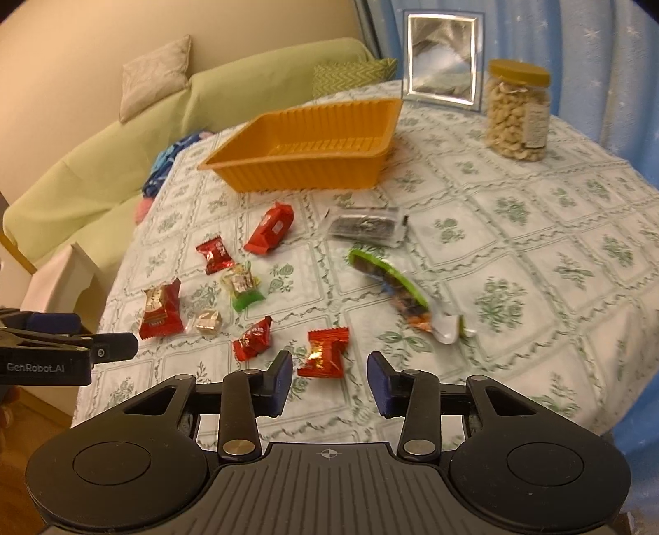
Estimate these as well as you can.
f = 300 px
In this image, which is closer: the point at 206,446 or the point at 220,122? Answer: For the point at 206,446 versus the point at 220,122, closer to the camera is the point at 206,446.
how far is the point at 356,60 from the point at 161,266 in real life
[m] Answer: Between the point at 161,266 and the point at 356,60, the distance is 1.5 m.
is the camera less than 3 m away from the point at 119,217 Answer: Yes.
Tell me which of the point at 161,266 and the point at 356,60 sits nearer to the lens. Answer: Depth-wise, of the point at 161,266 and the point at 356,60, the nearer is the point at 161,266.
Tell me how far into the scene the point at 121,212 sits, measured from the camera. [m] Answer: The point at 121,212 has a depth from the camera of 1.4 m.
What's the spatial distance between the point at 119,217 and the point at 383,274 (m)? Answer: The estimated distance from the point at 383,274 to the point at 119,217 is 1.7 m.
